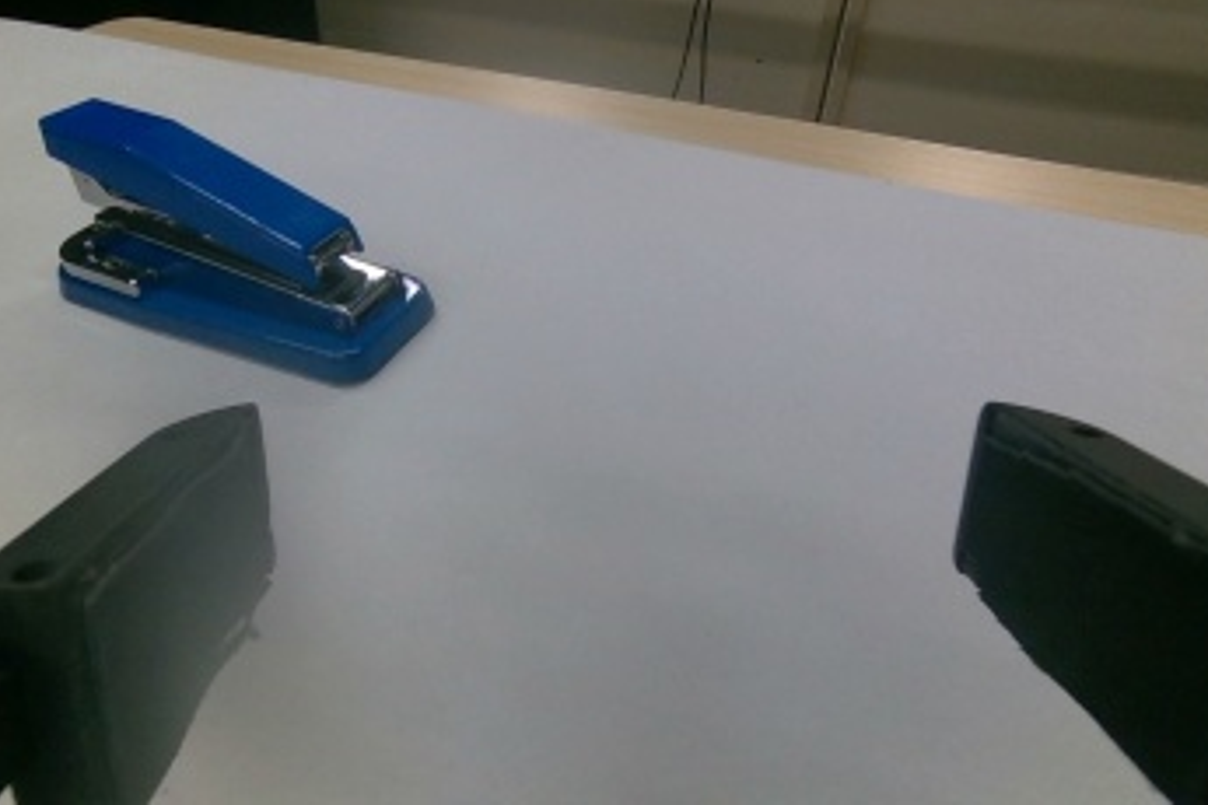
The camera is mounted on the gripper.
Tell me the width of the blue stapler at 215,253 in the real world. 0.058 meters or so.
